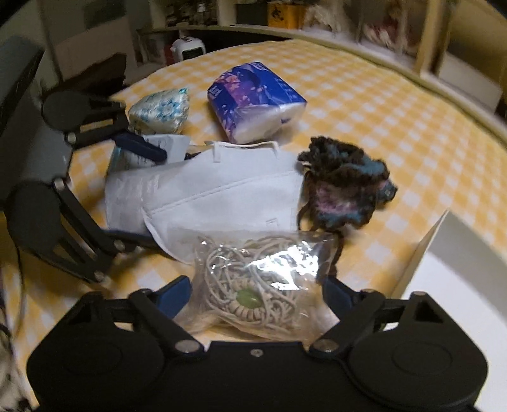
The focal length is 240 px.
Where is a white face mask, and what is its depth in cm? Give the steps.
Position in the image: (233, 188)
Edges: (144, 220), (301, 171)
Apparent span = √((301 − 144)² + (220 − 171)²) = 164 px
Real span ≈ 14.2 cm
Depth = focal length × real span / apparent span = 240 × 14.2 / 164 = 20.8 cm
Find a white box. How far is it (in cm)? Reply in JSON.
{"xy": [453, 265], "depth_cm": 15.9}
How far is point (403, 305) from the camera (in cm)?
8.2
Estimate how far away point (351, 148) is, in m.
0.19
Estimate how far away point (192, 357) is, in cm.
5.5
